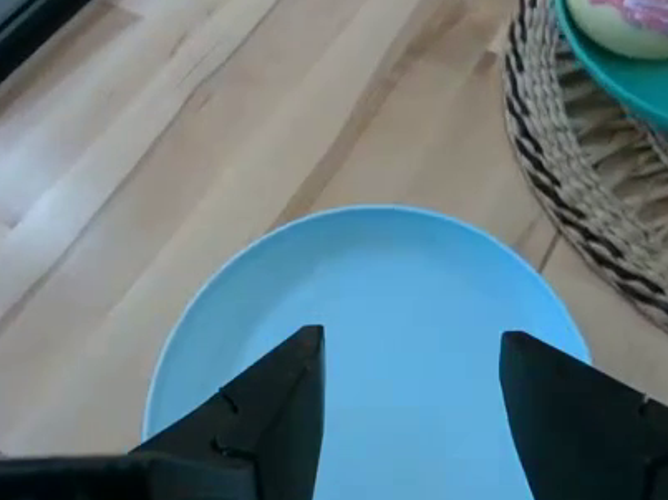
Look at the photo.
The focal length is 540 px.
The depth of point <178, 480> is 4.0 cm.
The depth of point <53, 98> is 37.1 cm.
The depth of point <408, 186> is 29.7 cm.
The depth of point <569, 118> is 29.3 cm.
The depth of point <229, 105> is 34.5 cm.
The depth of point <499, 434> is 22.9 cm.
